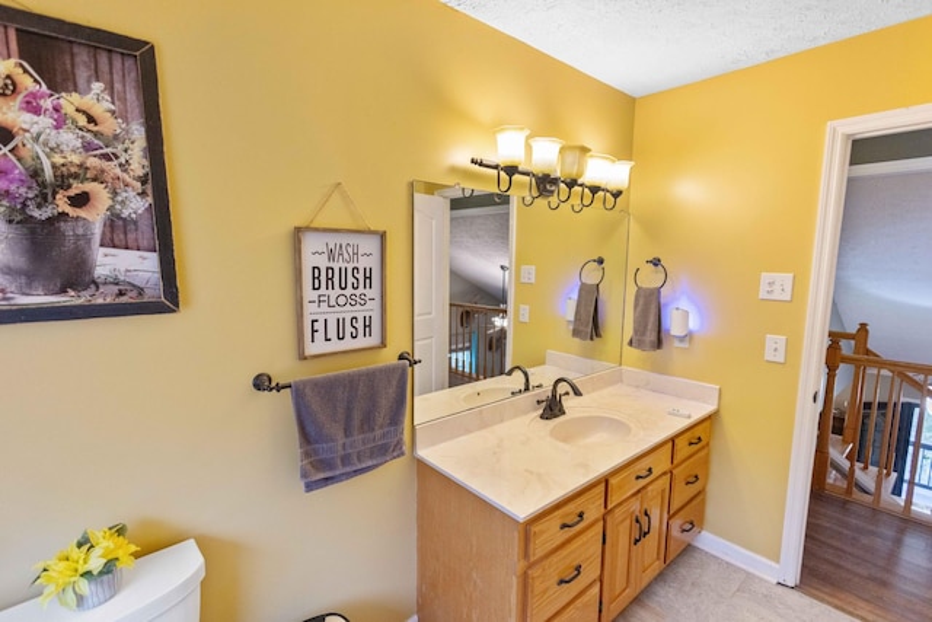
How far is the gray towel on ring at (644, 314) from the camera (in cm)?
234.2
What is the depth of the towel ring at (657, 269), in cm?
236.3
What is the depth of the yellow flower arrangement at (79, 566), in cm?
91.7
